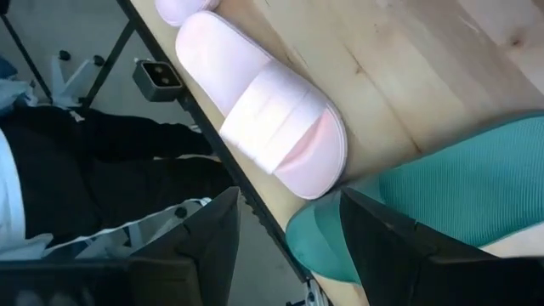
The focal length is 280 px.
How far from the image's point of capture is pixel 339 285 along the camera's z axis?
0.312 m

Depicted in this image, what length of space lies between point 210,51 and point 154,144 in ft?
2.349

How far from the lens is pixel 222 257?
0.079 metres

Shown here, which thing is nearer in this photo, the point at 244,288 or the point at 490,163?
the point at 490,163

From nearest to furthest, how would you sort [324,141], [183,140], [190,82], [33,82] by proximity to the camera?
1. [324,141]
2. [190,82]
3. [183,140]
4. [33,82]

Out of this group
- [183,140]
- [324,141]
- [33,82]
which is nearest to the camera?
[324,141]

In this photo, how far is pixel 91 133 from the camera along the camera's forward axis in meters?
0.727

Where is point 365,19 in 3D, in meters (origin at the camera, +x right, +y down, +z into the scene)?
(0.089, -0.124, 0.259)

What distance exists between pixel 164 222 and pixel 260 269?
2.001ft

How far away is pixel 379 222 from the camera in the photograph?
2.93 inches

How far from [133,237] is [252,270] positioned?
0.741m

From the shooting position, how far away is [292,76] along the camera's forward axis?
26.8 cm

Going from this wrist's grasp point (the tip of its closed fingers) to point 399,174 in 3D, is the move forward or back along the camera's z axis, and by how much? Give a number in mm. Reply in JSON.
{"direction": "forward", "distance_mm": 133}

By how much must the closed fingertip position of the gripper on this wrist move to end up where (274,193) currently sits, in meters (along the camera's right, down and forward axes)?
(-0.007, 0.033, 0.227)

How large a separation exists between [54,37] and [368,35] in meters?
2.419

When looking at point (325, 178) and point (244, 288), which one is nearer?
point (325, 178)

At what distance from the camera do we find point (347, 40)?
270mm

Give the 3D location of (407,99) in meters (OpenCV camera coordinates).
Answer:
(0.126, -0.048, 0.254)

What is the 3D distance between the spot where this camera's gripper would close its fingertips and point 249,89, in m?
0.167

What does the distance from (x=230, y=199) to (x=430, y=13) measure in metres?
0.246

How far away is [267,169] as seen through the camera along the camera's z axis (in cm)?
28.1

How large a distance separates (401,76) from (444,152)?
79mm

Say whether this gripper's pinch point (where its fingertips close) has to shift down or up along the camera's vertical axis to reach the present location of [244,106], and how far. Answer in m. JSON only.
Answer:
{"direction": "up", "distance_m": 0.060}

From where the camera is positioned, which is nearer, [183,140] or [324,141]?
[324,141]

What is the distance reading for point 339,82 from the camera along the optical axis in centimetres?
28.0

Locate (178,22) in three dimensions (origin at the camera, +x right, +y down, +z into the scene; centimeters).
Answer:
(-11.2, -15.6, 33.4)

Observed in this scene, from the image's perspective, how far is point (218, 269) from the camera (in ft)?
0.247
